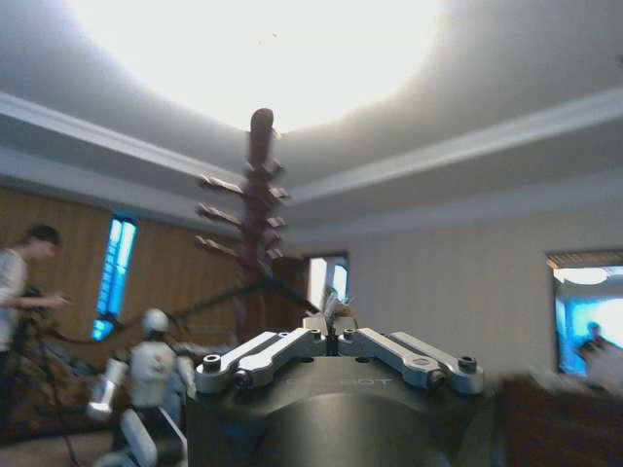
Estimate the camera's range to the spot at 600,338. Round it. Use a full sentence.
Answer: The distance between the lens and the spot at 600,338 is 2.8 m.
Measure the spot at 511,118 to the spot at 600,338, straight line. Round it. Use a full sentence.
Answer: The vector from the spot at 511,118 to the spot at 600,338 has a length of 1.8 m.
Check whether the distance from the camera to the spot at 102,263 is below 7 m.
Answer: yes
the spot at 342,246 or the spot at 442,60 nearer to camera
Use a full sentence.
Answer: Of the spot at 442,60 and the spot at 342,246, the one nearer the lens is the spot at 442,60.
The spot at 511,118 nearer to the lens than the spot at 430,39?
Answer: no
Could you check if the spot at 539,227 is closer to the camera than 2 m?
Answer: no
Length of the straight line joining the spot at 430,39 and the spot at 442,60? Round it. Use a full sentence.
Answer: As the crow flies, the spot at 430,39 to the spot at 442,60 is 0.2 m.
